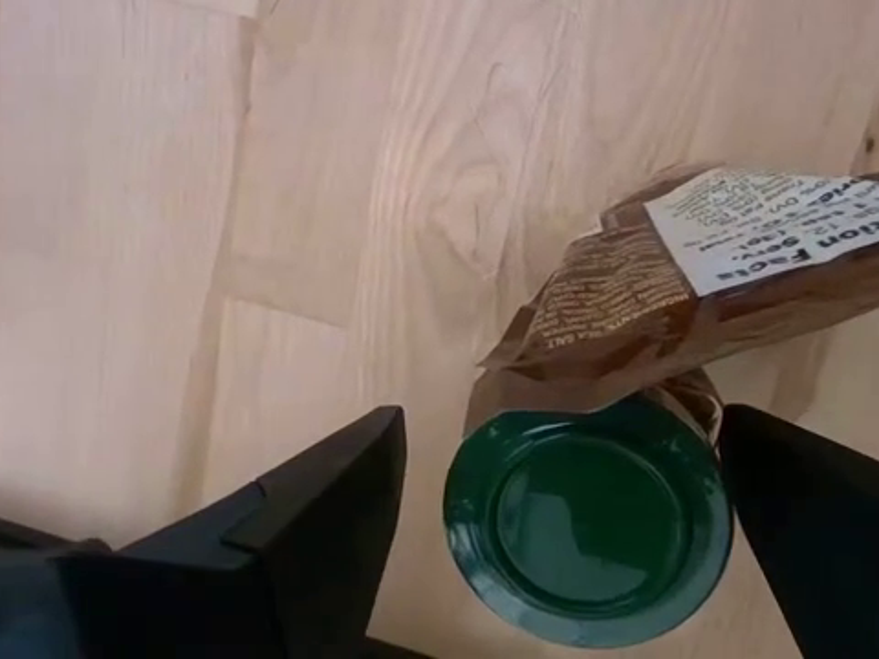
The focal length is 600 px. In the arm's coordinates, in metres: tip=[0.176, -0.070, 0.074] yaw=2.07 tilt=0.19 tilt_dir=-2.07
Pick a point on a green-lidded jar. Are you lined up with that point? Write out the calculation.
Green-lidded jar: pixel (588, 522)
Going straight down, the gripper lands at: (557, 438)
Offset right in the image ~ 0.005 m
Offset up in the image ~ -0.004 m
Image right, in the arm's axes = (cos(yaw), sin(yaw)) = (cos(2.07), sin(2.07)) = (-0.479, 0.878)
Image up, in the arm's axes = (-sin(yaw), cos(yaw)) = (-0.878, -0.479)
Move = offset right * image right + offset up * image up = 0.005 * (-0.479, 0.878) + (-0.004) * (-0.878, -0.479) = (0.001, 0.006) m
New position = tip + move = (0.176, -0.070) + (0.001, 0.006) = (0.177, -0.064) m
Length of the move = sqrt(0.001**2 + 0.006**2) = 0.006 m
Lined up (within 0.02 m)? 0.006 < 0.02, so yes
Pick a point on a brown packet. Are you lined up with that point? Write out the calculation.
Brown packet: pixel (737, 275)
Going straight down, the gripper lands at: (557, 438)
Offset right in the image ~ 0.025 m
Offset up in the image ~ 0.032 m
Image right, in the arm's axes = (cos(yaw), sin(yaw)) = (cos(2.07), sin(2.07)) = (-0.479, 0.878)
Image up, in the arm's axes = (-sin(yaw), cos(yaw)) = (-0.878, -0.479)
Move = offset right * image right + offset up * image up = 0.025 * (-0.479, 0.878) + 0.032 * (-0.878, -0.479) = (-0.040, 0.007) m
New position = tip + move = (0.176, -0.070) + (-0.040, 0.007) = (0.136, -0.063) m
Length of the move = sqrt((-0.040)**2 + 0.007**2) = 0.041 m
Lined up (within 0.02 m)? 0.041 >= 0.02, so no
